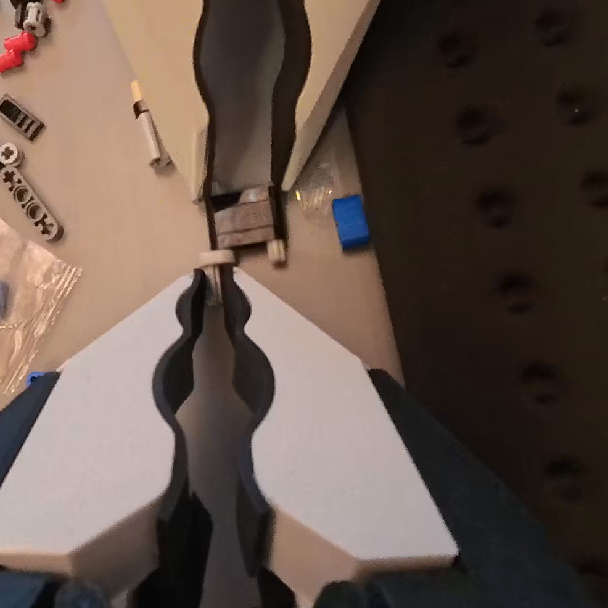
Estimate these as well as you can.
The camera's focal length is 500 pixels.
quick q: the spot at x=160, y=36 under 14 cm from the cam? (Y/N)
Y
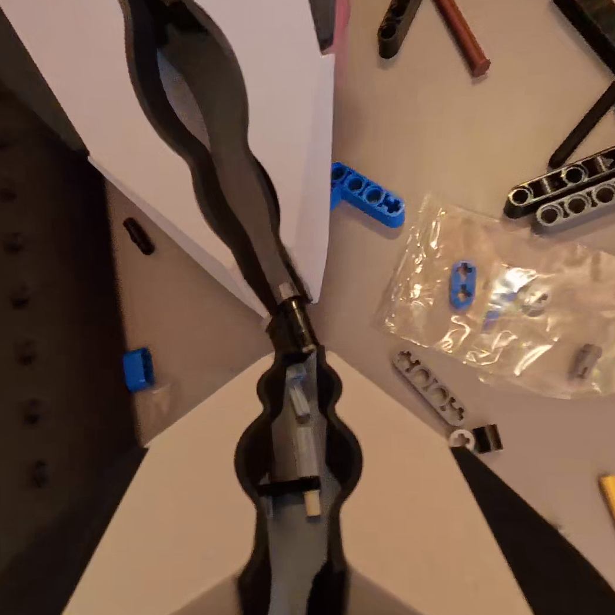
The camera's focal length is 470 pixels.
quick q: the spot at x=188, y=136 under 21 cm from the cam? (Y/N)
Y
